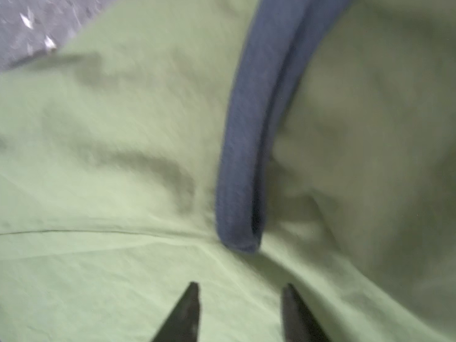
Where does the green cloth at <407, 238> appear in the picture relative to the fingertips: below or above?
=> above
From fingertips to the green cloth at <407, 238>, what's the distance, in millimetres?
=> 82 mm
